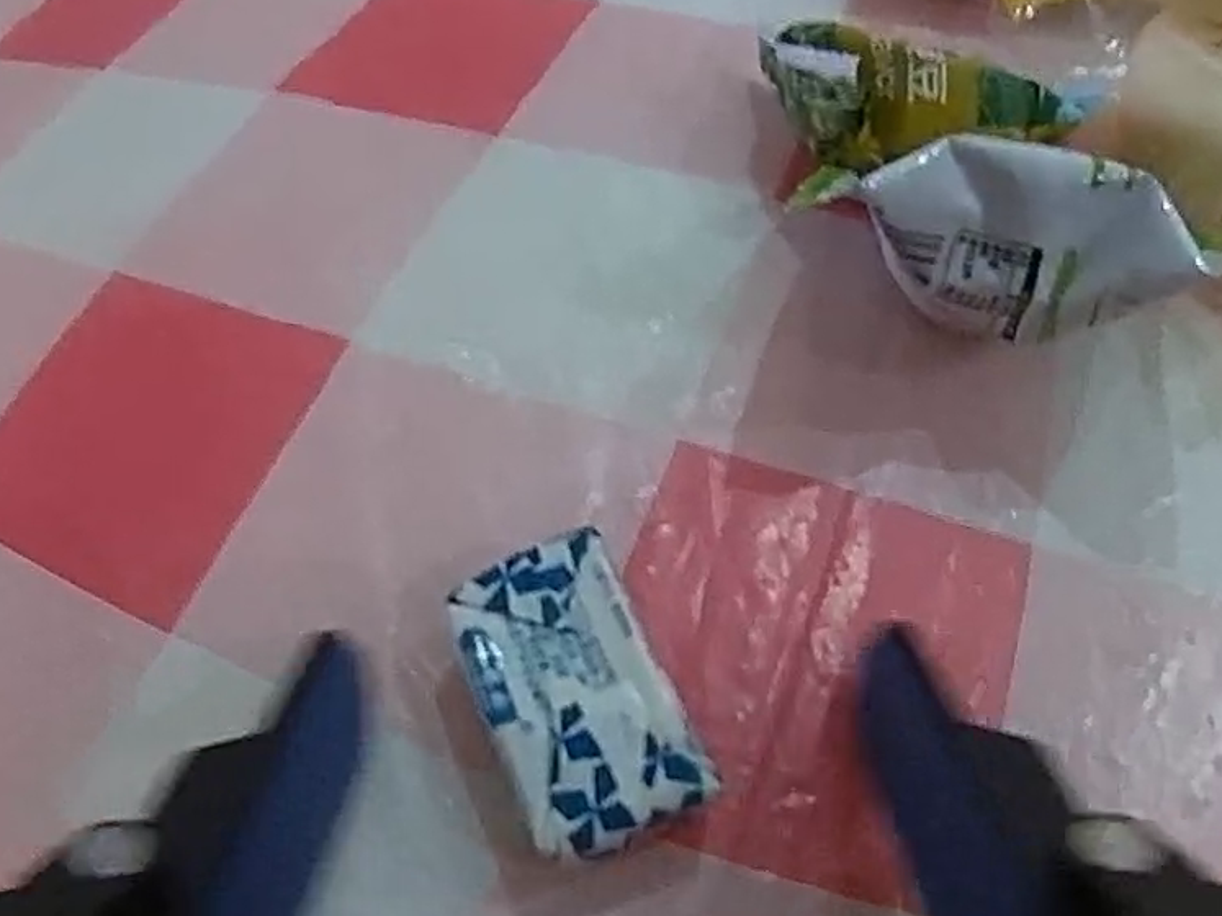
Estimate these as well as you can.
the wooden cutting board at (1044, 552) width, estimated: Wooden cutting board not visible
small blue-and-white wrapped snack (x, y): (581, 715)
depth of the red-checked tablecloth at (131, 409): 0.157 m
